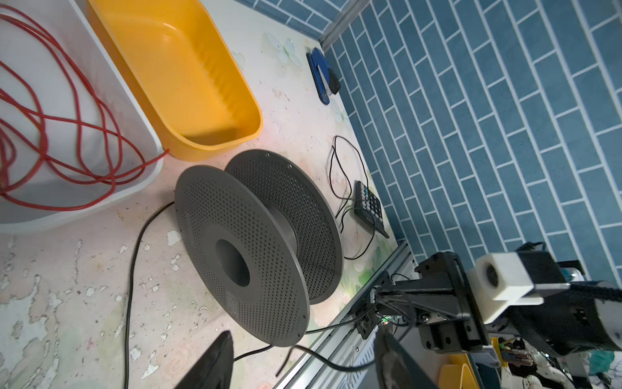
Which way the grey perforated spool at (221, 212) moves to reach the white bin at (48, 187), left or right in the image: left.
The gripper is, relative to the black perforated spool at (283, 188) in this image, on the right.
